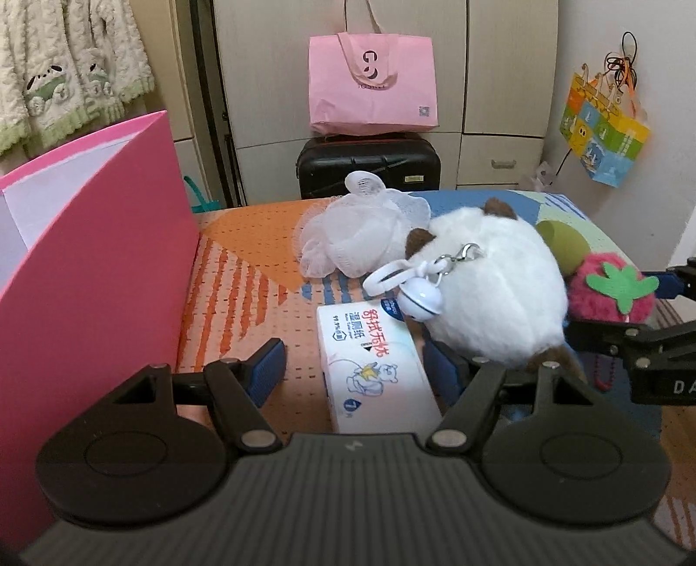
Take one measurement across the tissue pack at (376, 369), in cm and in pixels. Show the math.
Real size ≈ 4.3 cm
Edge pixels: (324, 380), (422, 361)
Size in the image = sqrt((422 - 324)^2 + (380 - 361)^2) = 100 px
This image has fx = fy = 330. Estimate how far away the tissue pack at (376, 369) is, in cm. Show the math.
Depth = focal length * real size / size in the image = 330 * 4.3 / 100 = 14.2 cm
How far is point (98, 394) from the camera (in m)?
0.078
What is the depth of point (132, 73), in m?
0.623
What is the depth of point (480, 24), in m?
0.681
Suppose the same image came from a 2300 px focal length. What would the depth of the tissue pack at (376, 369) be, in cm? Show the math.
Depth = focal length * real size / size in the image = 2300 * 4.3 / 100 = 98.9 cm
